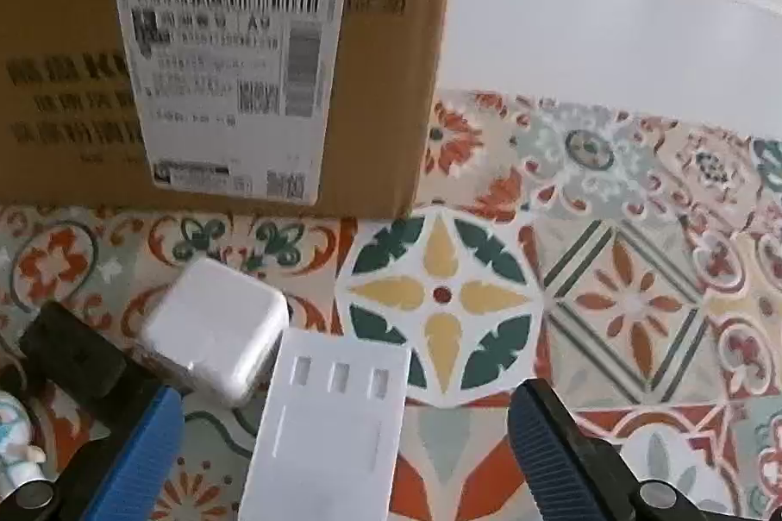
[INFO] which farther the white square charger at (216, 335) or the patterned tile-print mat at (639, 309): The patterned tile-print mat
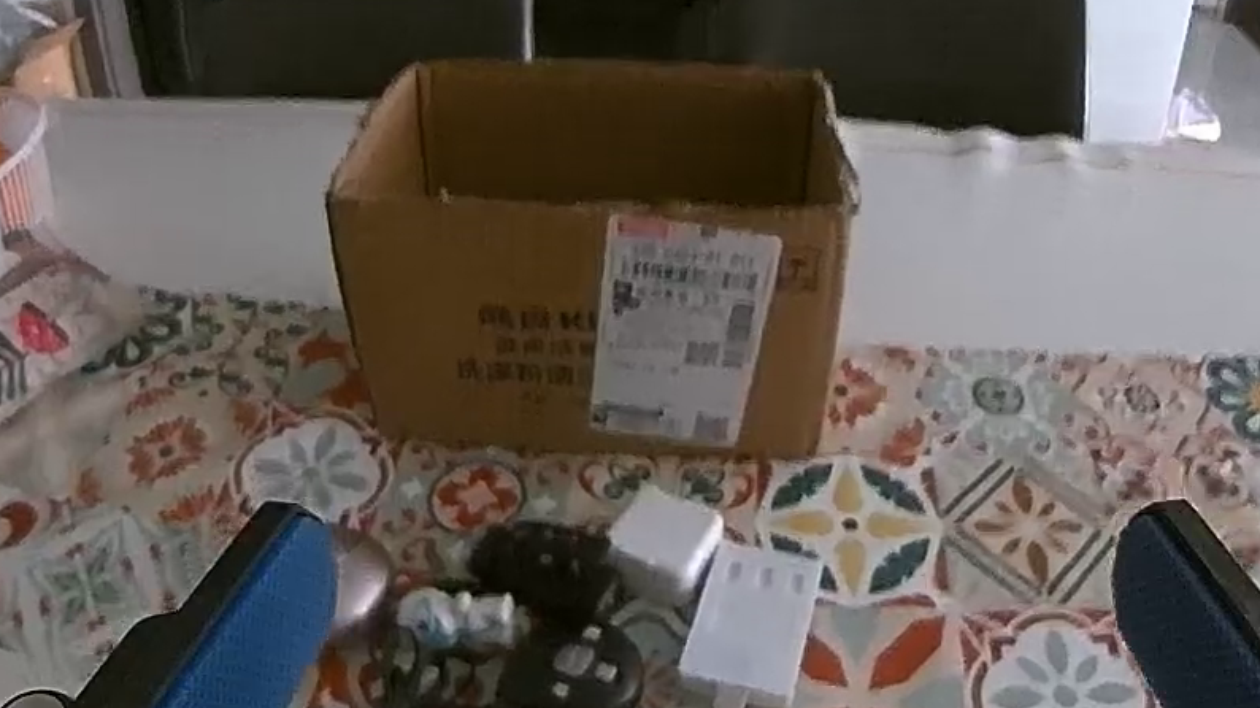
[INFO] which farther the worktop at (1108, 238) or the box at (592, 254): The worktop
